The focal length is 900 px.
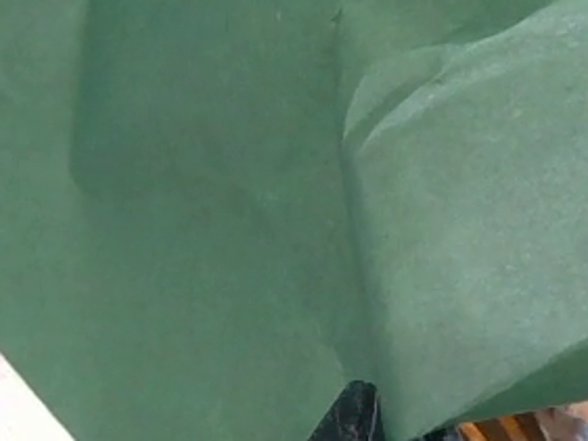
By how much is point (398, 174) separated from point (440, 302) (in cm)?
1.8

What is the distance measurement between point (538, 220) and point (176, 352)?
0.082 metres

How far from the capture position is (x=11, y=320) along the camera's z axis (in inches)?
7.28

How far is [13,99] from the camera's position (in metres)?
0.185

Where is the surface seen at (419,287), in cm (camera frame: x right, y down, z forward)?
(1.6, 0.8, 11.0)

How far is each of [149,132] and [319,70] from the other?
0.118 ft

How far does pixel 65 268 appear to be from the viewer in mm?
179

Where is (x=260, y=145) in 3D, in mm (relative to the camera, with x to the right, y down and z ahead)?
(-5, -13, 158)

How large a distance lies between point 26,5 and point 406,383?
0.117 m

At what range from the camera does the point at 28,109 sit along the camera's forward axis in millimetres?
183

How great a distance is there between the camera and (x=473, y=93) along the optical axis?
11.8 cm

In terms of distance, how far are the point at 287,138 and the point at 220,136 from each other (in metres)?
0.014

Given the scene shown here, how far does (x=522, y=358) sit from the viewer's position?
0.103 metres

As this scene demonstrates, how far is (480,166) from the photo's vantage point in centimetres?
11.4

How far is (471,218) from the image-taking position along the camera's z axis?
0.366 ft

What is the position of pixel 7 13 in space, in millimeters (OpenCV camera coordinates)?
(-54, -40, 185)

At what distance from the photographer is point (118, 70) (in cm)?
17.3
